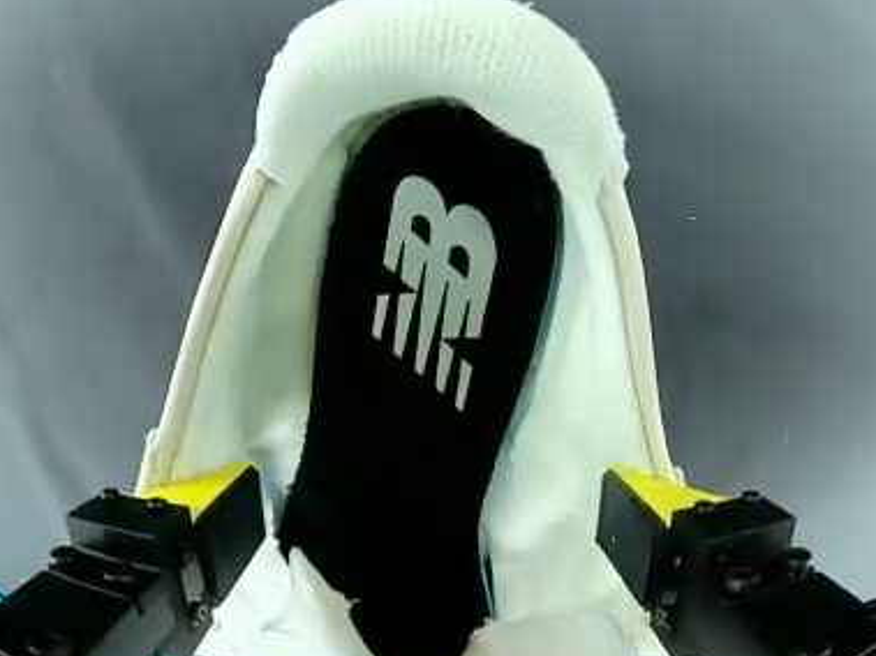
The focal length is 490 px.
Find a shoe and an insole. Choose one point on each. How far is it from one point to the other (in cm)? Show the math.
Shoe: at (419, 340), depth: about 12.7 cm
Insole: at (444, 232), depth: about 12.2 cm
Gap in the image plane: about 2.9 cm
Depth gap = 12.7 - 12.2 = 0.5 cm
Total distance = sqrt(gap in the image plane^2 + depth gap^2) = sqrt(2.9^2 + 0.5^2) = 2.9 cm
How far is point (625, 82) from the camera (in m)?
0.156
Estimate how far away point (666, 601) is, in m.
0.068
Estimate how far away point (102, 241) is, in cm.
16.2
